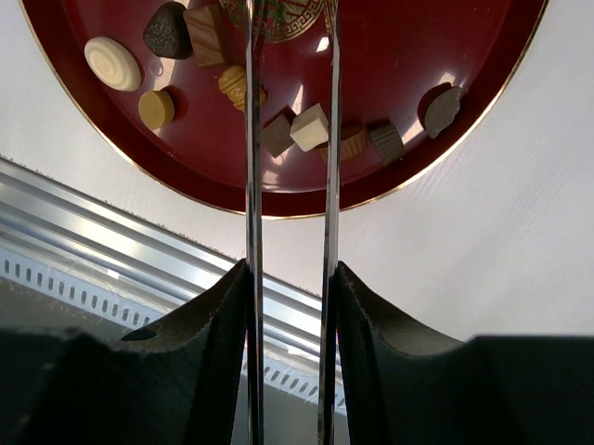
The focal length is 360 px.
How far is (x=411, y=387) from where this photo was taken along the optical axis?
5.1cm

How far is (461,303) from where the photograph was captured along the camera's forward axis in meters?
0.314

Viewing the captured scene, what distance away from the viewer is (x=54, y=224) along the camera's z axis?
1.059ft

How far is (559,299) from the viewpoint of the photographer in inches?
11.85

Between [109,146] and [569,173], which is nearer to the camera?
[569,173]

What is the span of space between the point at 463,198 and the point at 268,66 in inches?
6.67

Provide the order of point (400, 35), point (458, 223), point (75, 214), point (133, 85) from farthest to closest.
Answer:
point (75, 214) > point (458, 223) > point (133, 85) > point (400, 35)

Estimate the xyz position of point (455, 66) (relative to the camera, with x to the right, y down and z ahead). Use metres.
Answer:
(0.099, -0.098, 0.227)

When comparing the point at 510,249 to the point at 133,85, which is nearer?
the point at 133,85

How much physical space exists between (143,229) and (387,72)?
23.3cm

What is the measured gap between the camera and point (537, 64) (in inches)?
8.82

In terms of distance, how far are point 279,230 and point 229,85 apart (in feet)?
0.393

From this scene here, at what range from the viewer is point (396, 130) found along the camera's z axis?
23.6 cm

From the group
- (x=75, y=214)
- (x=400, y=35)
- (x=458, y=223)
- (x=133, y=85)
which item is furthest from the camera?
(x=75, y=214)

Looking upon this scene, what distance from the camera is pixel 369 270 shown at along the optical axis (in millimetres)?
308

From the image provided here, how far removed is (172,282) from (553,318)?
0.340 meters

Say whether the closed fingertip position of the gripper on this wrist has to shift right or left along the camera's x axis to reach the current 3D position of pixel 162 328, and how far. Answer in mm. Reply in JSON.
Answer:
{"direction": "left", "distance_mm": 26}

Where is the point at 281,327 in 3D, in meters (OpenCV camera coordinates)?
(-0.016, 0.101, 0.349)

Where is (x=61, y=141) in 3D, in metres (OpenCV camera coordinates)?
(-0.188, -0.064, 0.286)

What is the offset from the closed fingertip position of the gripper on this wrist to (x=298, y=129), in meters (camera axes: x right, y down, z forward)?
(0.003, -0.075, 0.074)

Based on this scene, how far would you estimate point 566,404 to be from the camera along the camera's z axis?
30 mm

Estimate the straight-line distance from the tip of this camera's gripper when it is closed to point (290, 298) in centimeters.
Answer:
19.0

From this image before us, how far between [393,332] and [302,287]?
0.830 ft

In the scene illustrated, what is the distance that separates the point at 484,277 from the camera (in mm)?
299

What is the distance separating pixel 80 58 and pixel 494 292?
363 millimetres

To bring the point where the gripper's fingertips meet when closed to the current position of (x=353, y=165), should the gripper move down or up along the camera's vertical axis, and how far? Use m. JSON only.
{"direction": "up", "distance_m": 0.059}

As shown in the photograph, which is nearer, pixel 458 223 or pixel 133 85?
pixel 133 85
